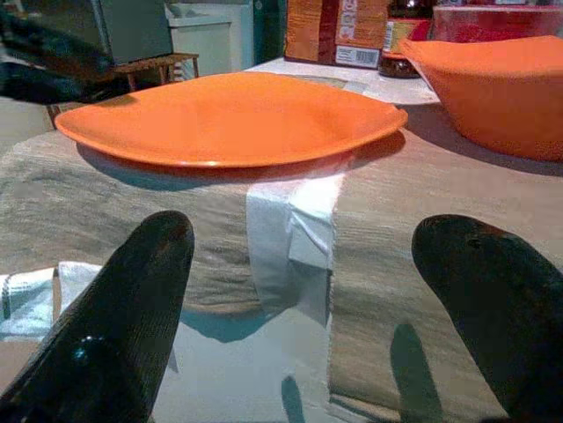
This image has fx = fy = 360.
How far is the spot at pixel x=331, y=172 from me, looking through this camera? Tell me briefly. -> Estimated at 20 centimetres.
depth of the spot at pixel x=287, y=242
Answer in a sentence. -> It's 19 centimetres away.
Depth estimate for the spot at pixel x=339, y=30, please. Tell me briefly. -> Maybe 53 centimetres.
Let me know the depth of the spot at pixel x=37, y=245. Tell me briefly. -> Around 26 centimetres.
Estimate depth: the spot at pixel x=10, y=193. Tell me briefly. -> Approximately 25 centimetres.
